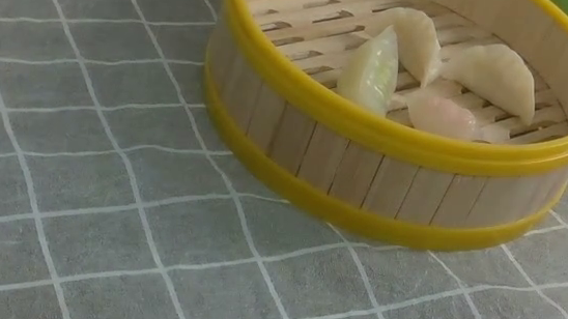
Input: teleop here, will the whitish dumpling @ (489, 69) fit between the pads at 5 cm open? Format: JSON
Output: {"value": true}
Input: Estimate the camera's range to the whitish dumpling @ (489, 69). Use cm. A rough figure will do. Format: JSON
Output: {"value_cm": 54}
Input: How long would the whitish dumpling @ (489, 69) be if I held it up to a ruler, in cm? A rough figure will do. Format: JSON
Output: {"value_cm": 5}
